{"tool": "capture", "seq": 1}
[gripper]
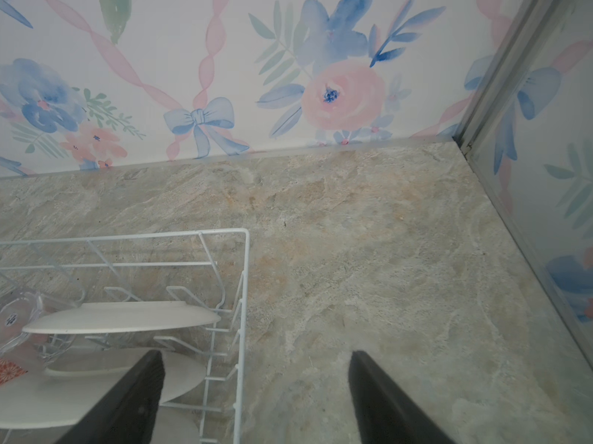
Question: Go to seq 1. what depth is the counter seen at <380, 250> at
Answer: 38.0 cm

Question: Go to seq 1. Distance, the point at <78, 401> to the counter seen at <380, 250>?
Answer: 36.0 cm

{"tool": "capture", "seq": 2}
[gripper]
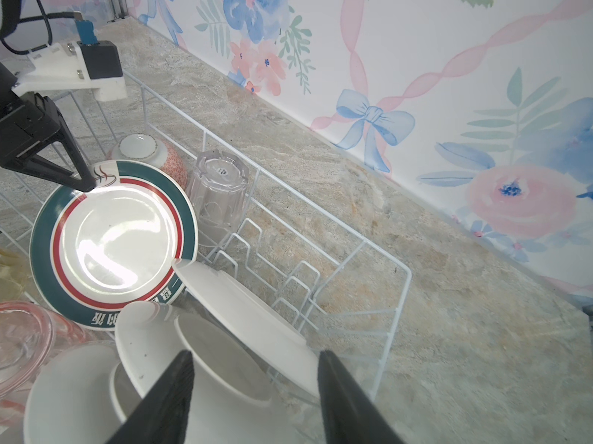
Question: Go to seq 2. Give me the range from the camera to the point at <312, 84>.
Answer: 50.9 cm

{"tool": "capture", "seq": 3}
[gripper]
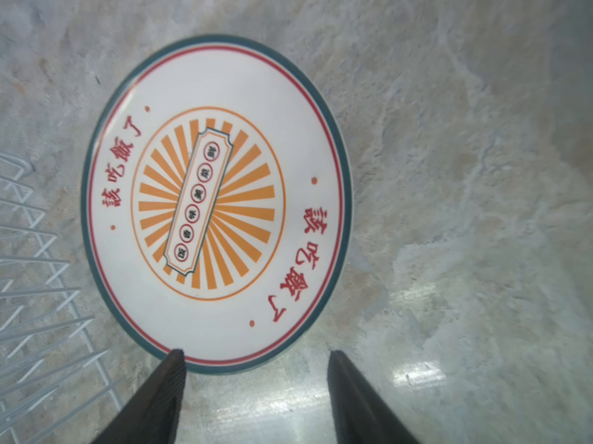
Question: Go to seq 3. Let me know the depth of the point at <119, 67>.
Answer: 19.3 cm

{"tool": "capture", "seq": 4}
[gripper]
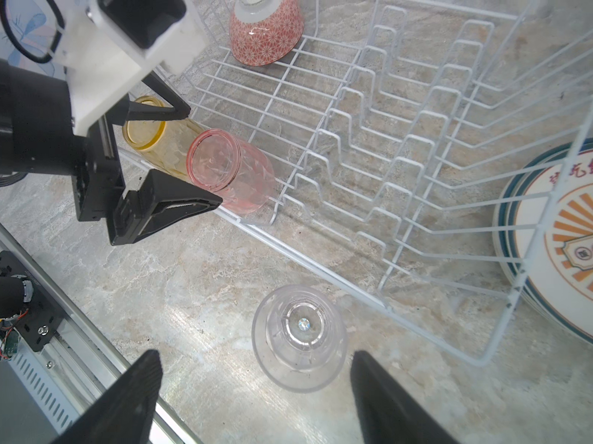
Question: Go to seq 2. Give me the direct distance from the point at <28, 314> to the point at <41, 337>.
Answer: 2.2 cm

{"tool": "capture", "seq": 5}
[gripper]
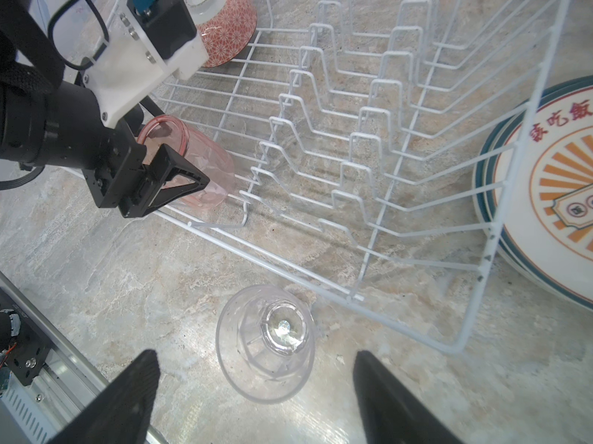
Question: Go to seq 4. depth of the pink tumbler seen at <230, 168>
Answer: 24.1 cm

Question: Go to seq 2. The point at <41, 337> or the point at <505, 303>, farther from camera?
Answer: the point at <505, 303>

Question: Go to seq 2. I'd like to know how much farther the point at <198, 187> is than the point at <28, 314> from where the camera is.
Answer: 10.9 cm

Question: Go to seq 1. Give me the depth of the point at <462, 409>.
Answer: 28.1 cm

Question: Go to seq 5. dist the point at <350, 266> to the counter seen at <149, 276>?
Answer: 27.1 cm

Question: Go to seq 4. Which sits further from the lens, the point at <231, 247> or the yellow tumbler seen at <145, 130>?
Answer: the point at <231, 247>

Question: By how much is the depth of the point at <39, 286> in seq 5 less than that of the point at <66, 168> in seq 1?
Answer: 16.0 cm

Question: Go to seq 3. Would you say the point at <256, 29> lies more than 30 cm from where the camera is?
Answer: no

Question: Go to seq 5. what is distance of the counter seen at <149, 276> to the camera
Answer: 32.8 cm

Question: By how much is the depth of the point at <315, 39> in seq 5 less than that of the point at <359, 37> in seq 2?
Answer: 7.6 cm

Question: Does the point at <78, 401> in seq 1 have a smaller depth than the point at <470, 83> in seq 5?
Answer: yes

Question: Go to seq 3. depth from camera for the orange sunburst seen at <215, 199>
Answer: 15.0 cm

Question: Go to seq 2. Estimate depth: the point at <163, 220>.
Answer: 27.7 cm

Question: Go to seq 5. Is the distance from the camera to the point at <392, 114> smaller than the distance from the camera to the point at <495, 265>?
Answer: no

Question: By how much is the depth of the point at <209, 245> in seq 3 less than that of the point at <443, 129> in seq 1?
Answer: 38.5 cm

